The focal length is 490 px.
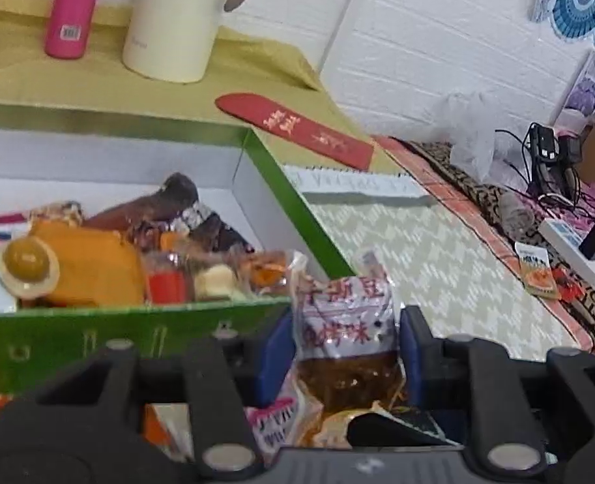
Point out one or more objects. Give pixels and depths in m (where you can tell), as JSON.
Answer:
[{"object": "cluttered side table", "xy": [587, 221]}, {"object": "red envelope", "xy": [294, 130], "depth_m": 0.642}, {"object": "open green box", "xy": [33, 345], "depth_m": 0.208}]

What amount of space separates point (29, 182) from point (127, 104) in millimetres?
222

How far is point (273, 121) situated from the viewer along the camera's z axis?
25.08 inches

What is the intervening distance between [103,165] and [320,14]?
1.870 feet

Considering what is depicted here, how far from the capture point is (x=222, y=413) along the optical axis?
0.075 metres

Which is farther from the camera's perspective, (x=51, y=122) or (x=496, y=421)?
(x=51, y=122)

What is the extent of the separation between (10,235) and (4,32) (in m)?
0.493

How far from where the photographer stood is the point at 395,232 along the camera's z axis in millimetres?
510

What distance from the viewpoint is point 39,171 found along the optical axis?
1.192 ft

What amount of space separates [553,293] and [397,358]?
64.7cm

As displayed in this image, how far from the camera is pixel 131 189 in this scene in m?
0.406

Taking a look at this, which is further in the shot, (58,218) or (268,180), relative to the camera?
(268,180)

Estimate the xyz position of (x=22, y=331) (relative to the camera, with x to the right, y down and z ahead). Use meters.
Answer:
(-0.130, 0.044, 0.199)

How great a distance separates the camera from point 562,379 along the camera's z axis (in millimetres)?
77

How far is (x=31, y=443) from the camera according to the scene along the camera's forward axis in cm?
6.1

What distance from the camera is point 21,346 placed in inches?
8.08

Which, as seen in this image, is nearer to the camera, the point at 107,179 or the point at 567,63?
the point at 107,179

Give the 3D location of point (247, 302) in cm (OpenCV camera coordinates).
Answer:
(-2.7, 3.2, 25.4)
